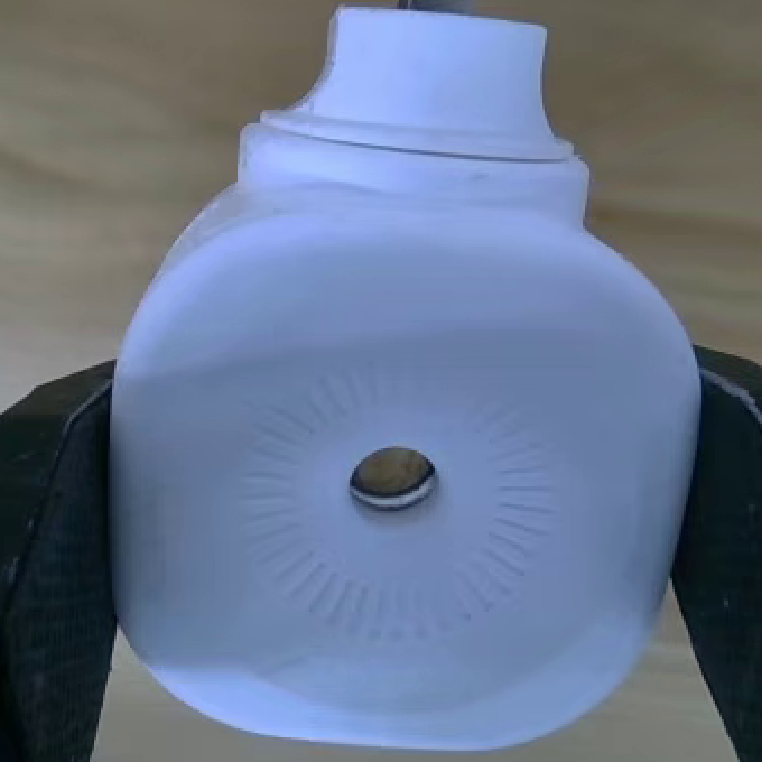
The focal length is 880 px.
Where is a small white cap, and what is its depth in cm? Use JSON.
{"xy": [415, 81], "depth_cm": 7.9}
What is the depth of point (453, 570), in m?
0.087
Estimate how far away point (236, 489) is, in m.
0.083
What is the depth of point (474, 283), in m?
0.079
